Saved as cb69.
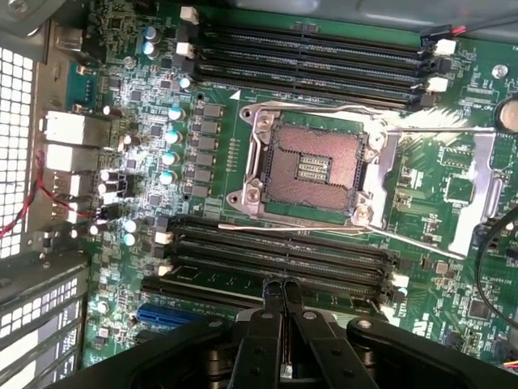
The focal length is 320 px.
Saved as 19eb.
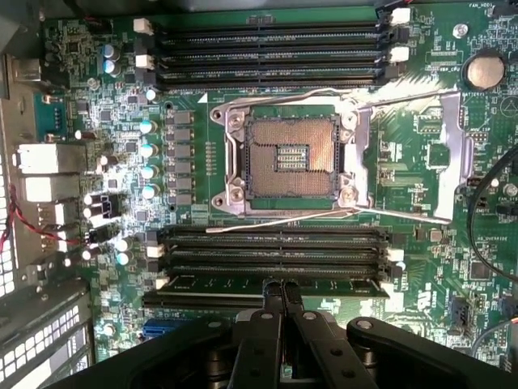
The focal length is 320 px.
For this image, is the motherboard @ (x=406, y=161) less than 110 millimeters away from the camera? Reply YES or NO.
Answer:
NO
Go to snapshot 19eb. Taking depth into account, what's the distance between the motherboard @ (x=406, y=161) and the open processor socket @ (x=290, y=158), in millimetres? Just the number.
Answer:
71
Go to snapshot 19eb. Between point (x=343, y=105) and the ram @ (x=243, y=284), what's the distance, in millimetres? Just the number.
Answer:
127
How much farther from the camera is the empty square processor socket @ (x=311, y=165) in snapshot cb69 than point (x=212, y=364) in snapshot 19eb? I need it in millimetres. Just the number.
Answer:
106
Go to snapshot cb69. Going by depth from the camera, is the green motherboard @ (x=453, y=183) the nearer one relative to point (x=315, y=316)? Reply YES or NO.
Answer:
NO
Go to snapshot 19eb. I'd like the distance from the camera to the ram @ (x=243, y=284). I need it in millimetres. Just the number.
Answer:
199
